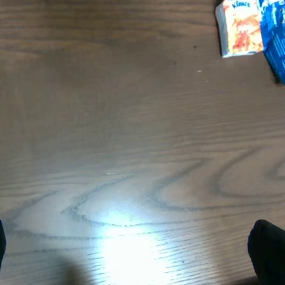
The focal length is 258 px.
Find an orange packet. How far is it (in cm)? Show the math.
Pixel: (241, 29)
Endpoints: (219, 29), (260, 24)
Span in pixels = sqrt((260 - 219)**2 + (29 - 24)**2) = 41 px
Physical span ~ 5.6 cm
Depth = focal length * physical span / span in pixels = 258 * 5.6 / 41 = 35.2 cm
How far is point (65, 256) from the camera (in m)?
0.356
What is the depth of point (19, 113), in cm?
33.9
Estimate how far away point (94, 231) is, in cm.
36.1
